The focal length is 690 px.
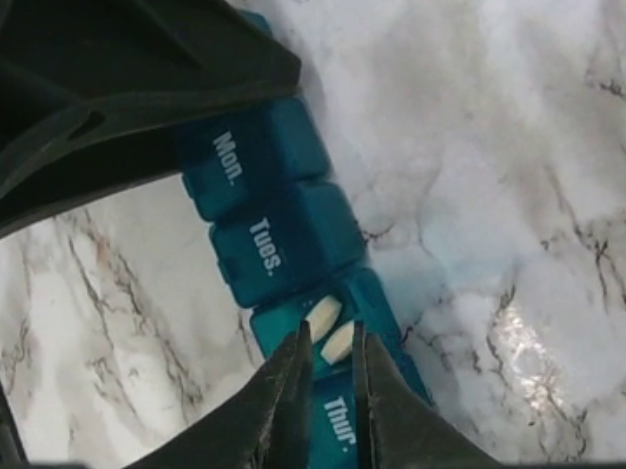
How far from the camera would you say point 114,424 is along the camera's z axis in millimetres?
287

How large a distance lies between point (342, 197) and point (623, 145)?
8.0cm

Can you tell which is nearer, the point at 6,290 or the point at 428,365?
the point at 428,365

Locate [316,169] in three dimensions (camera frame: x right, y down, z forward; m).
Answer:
(0.001, -0.019, 0.203)

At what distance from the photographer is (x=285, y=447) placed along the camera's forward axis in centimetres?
9.5

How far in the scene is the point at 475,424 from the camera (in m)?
0.203

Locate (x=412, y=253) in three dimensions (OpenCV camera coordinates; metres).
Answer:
(0.030, 0.006, 0.205)

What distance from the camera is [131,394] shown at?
0.913ft

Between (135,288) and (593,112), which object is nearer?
(593,112)

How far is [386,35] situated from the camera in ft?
0.653

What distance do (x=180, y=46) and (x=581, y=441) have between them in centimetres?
15.1

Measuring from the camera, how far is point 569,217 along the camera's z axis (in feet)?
0.589

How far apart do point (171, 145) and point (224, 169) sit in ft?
0.070

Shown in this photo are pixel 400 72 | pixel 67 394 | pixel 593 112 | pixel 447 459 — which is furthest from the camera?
pixel 67 394

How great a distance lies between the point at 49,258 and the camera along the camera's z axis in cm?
29.1

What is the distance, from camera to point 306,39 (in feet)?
0.698

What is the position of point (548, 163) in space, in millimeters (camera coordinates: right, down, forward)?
(63, -19, 180)

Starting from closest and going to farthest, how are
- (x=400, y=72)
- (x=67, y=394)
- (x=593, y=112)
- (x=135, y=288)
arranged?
(x=593, y=112), (x=400, y=72), (x=135, y=288), (x=67, y=394)

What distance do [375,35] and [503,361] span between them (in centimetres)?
10.2

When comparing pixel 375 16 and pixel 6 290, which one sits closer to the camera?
pixel 375 16

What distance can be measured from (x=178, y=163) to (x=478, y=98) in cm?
9.3

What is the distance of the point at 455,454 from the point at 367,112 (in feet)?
0.464

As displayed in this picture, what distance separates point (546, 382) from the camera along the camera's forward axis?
0.621ft
